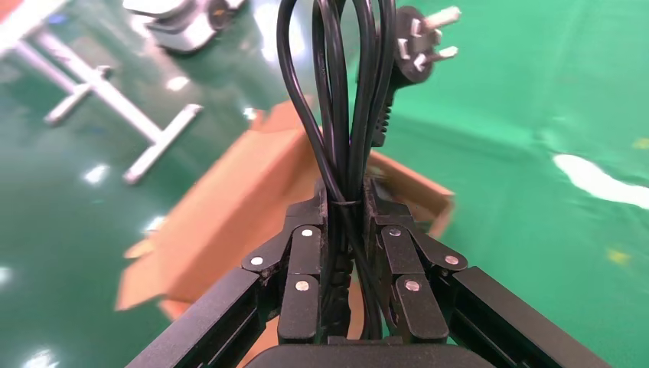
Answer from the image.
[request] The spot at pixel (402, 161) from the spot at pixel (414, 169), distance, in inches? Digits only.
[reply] 0.8
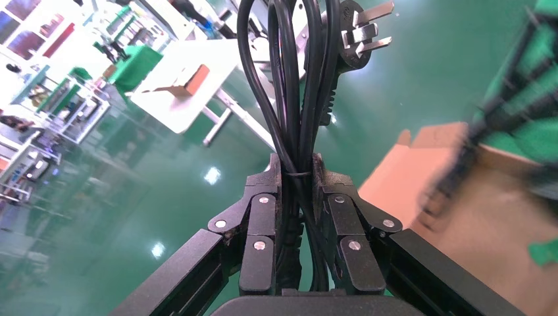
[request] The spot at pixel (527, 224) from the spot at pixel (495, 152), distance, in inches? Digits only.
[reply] 4.8
